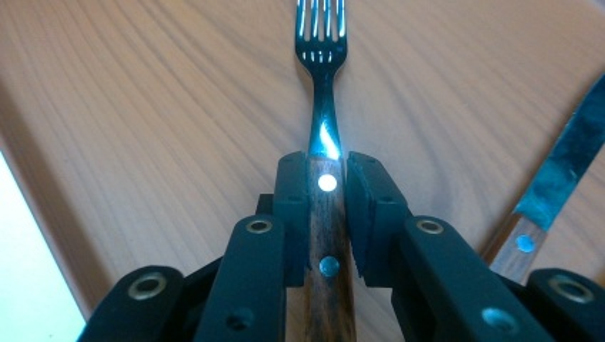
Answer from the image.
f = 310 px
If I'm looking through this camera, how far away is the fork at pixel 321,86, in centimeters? It's 12.4 centimeters away.
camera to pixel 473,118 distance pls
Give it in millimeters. Roughly 132 millimeters.
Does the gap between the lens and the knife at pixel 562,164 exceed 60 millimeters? Yes.
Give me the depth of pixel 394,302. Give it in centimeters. The depth is 7.5 centimeters.
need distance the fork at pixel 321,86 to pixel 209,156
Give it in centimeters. Straight line: 5.3 centimeters.
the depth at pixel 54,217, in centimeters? 11.7 centimeters from the camera.
